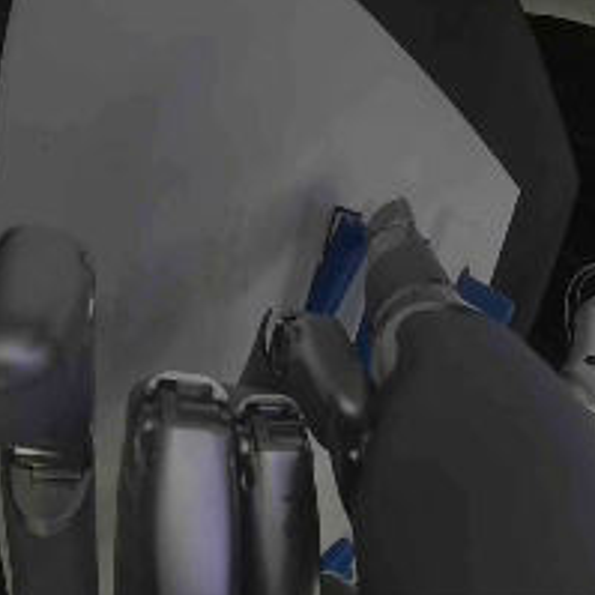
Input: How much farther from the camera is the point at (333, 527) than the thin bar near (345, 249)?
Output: around 5.4 inches
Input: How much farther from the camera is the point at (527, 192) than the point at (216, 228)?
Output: around 9.7 inches
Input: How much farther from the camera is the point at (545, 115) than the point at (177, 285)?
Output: around 8.8 inches
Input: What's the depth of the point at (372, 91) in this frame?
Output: around 6.6 inches
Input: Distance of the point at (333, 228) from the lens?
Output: around 6.3 inches
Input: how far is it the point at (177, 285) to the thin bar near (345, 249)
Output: around 2.6 inches
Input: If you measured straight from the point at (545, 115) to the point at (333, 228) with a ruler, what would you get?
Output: around 13.3 inches
